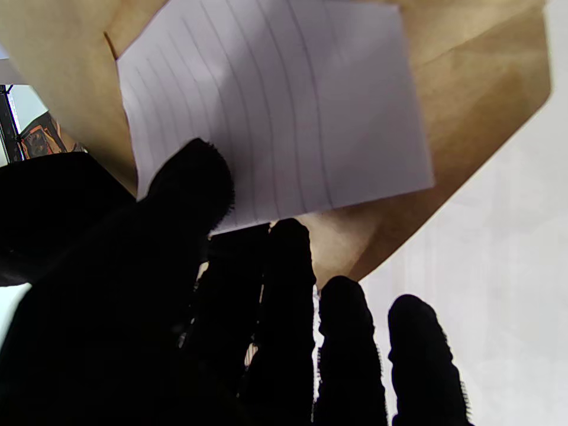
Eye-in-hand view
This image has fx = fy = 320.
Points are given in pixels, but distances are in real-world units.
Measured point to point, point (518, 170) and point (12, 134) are 341.9 centimetres apart.
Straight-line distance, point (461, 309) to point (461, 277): 5.0 centimetres.
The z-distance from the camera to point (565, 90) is 35.4 centimetres.
